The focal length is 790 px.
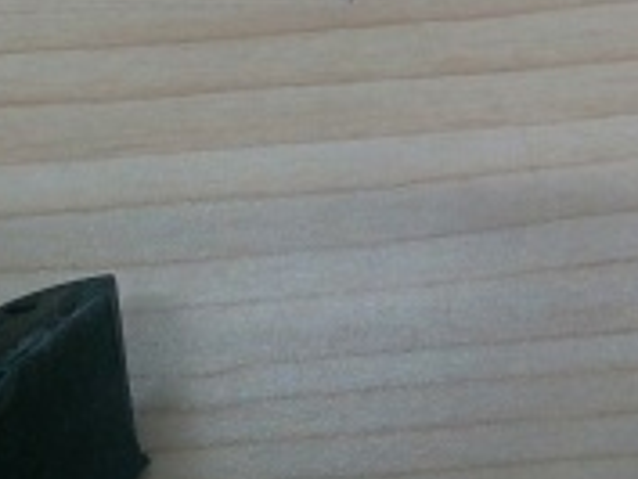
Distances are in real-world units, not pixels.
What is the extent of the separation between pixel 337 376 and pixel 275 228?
0.079 feet

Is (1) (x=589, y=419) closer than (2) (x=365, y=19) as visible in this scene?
Yes

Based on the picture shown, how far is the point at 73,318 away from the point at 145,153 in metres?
0.05

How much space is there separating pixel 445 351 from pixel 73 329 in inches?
1.85

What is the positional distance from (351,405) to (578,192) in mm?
45

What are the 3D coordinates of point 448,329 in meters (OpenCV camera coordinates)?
(0.018, 0.012, 0.103)

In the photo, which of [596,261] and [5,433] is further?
[596,261]

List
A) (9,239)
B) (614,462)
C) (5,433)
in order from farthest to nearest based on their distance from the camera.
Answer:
1. (9,239)
2. (614,462)
3. (5,433)

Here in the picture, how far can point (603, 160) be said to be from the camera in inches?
4.47

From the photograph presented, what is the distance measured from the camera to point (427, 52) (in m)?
0.13

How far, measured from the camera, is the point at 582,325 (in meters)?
0.10

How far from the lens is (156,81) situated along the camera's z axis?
129 mm

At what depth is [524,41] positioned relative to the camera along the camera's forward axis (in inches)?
4.95

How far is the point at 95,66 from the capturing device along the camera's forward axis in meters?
0.13

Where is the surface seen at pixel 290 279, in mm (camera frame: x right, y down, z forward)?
(-4, 6, 110)

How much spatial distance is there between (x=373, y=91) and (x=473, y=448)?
0.06 metres

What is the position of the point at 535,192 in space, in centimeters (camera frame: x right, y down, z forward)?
(3.2, -0.7, 11.2)

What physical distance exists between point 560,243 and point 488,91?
1.12 inches

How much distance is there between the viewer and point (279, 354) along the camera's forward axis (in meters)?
0.10

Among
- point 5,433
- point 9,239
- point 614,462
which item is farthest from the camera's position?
point 9,239

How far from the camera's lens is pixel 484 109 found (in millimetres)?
120

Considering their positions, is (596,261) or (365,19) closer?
(596,261)

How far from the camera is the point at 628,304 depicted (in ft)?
0.34
